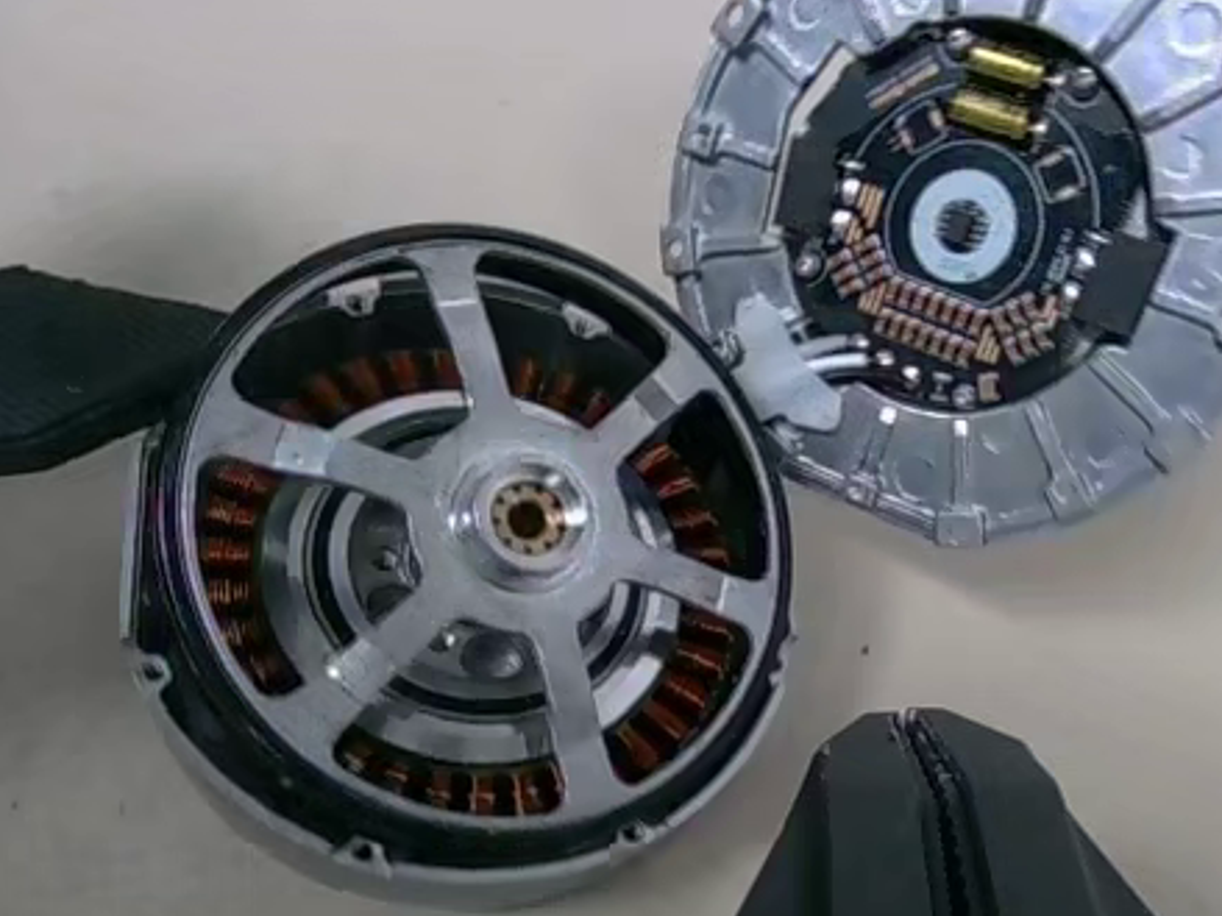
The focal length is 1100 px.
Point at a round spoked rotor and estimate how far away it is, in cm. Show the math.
Location: (463, 580)
Edges: (437, 894), (490, 231)
Span in the image = sqrt((490 - 437)^2 + (894 - 231)^2) = 665 px
Actual span: about 8.6 cm
Distance = focal length * actual span / span in the image = 1100 * 8.6 / 665 = 14.2 cm
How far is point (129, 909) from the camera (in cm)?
14.6
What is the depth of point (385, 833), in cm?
13.7
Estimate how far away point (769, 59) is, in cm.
14.4
